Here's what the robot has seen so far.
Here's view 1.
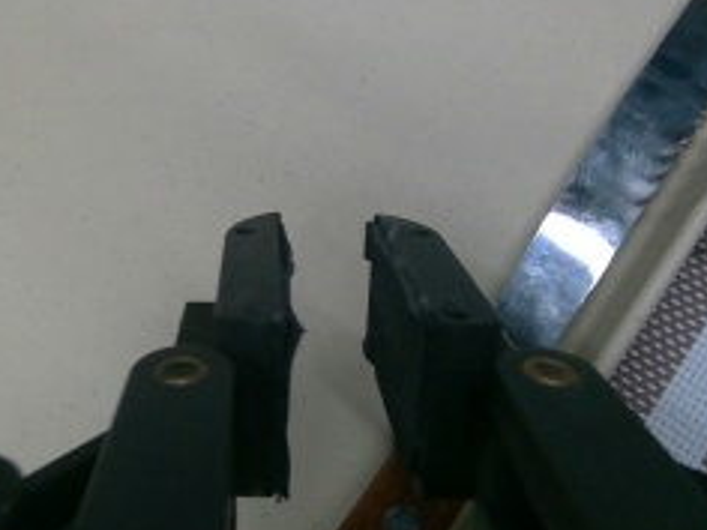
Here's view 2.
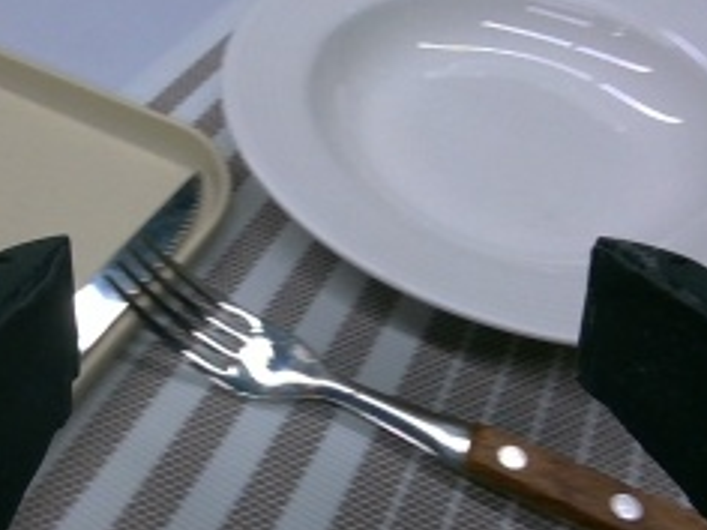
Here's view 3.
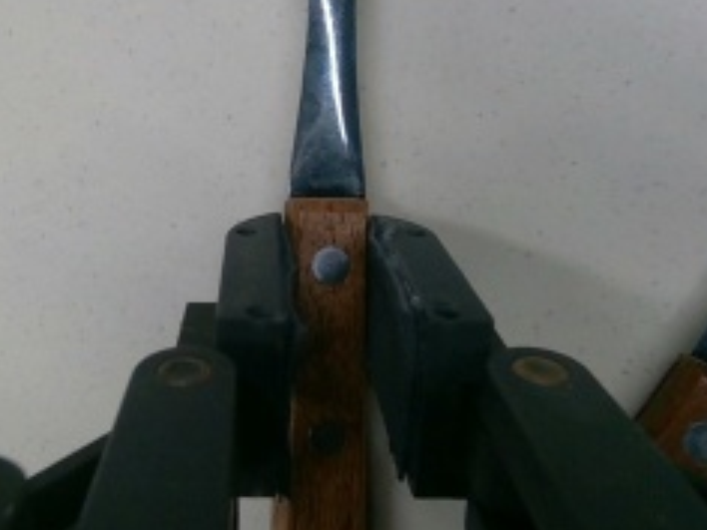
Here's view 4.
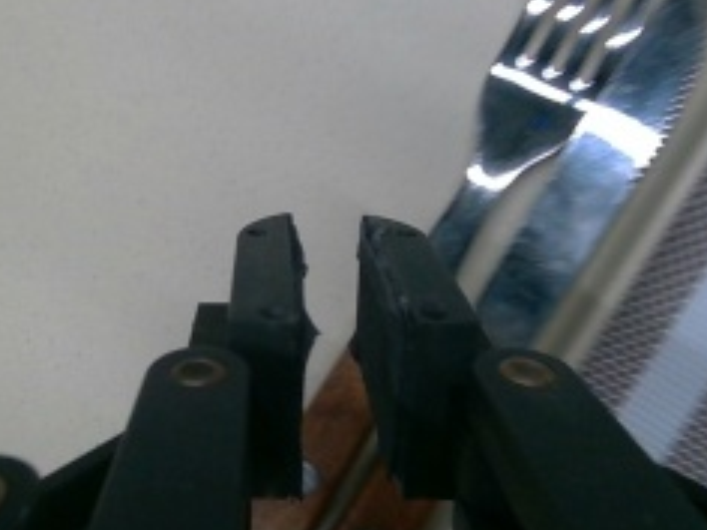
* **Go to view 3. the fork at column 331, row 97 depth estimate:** 10cm.
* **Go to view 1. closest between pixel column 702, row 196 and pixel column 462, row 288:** Pixel column 462, row 288.
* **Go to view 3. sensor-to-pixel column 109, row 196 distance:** 12cm.
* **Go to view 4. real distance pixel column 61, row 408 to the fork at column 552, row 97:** 13cm.
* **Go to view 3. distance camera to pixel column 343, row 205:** 9cm.
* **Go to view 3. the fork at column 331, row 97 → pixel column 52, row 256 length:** 6cm.
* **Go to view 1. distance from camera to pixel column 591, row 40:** 15cm.
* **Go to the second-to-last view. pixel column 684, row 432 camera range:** 9cm.
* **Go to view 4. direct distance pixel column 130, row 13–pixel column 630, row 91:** 12cm.
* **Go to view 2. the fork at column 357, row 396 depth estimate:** 18cm.
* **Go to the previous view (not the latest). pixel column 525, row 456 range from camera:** 7cm.
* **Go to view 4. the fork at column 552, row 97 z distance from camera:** 15cm.
